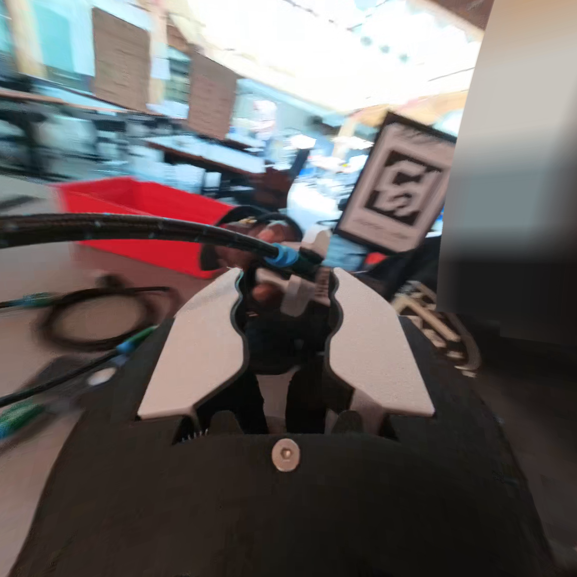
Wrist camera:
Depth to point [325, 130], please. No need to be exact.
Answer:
4.80 metres.
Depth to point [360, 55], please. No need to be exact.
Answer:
4.07 metres.
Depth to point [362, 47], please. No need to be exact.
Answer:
4.00 metres.
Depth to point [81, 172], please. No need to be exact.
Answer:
2.97 metres.
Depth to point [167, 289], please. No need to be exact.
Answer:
0.41 metres.
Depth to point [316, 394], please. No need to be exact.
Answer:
0.31 metres.
